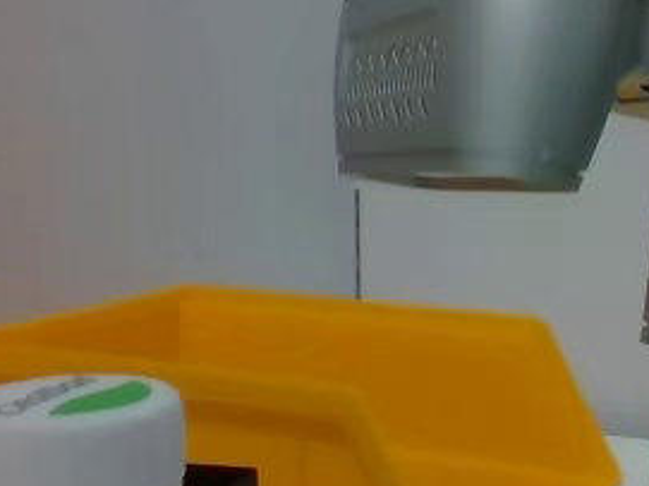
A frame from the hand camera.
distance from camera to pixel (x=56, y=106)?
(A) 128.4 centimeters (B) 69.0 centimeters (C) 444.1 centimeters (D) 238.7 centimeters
B

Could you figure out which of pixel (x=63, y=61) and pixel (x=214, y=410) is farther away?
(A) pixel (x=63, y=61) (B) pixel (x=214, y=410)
A

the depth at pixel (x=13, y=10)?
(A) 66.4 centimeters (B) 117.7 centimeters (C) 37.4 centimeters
A

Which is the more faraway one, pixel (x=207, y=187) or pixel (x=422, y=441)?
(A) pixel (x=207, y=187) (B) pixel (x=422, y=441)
A

